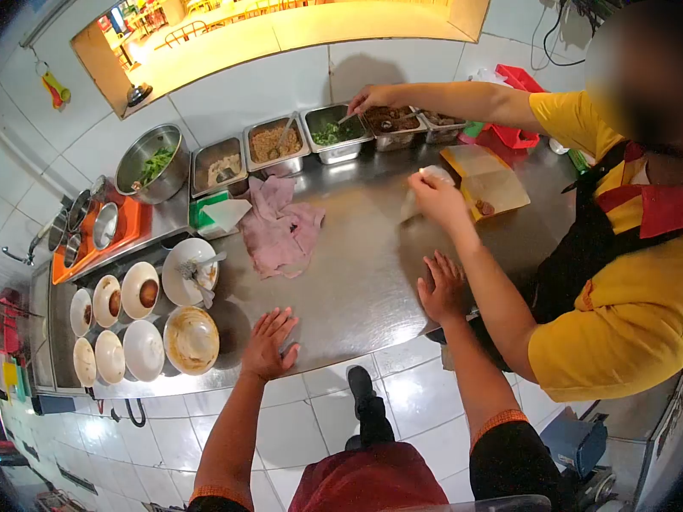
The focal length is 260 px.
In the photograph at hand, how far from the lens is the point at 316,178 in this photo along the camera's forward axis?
0.73 m

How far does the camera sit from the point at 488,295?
0.36m

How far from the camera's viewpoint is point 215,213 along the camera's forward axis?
577mm

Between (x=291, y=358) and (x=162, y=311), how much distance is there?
37.7cm

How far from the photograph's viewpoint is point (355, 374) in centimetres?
128.7

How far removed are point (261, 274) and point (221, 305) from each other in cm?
13.5

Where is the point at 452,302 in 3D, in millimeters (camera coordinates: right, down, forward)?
(237, 99, 520)

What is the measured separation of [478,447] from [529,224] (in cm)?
60.1

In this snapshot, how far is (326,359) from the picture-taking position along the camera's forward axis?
1.806 ft

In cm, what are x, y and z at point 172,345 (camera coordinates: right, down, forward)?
(-40.2, 21.2, 50.5)

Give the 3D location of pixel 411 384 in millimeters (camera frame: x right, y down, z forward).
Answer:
(380, 699, 1281)

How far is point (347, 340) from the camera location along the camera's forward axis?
55.8 cm

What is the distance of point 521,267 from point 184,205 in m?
0.90

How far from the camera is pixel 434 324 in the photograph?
560mm

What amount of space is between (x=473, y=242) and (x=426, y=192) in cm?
12.1

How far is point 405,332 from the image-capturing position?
55.9 cm

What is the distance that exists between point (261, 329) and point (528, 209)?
79.0cm

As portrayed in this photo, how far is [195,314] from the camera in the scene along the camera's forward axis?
540mm
